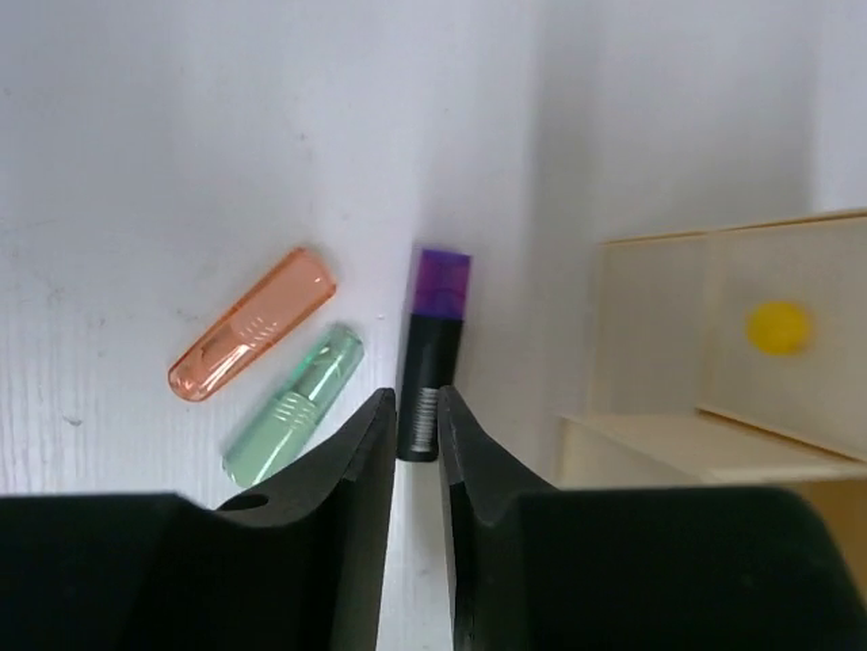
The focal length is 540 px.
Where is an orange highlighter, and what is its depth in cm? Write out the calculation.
Location: (293, 290)
Edges: (179, 397), (322, 262)
Span in the image = sqrt((322 - 179)^2 + (397 - 262)^2) = 197 px
Real span: about 8.6 cm
Depth = focal length * real span / span in the image = 540 * 8.6 / 197 = 23.6 cm
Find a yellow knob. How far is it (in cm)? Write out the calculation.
Location: (778, 324)
Edges: (779, 301), (779, 354)
Span in the image = 354 - 301 = 53 px
Real span: about 1.8 cm
Depth = focal length * real span / span in the image = 540 * 1.8 / 53 = 18.3 cm
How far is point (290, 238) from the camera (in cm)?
24.8
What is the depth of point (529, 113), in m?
0.277
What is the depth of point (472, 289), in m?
0.277
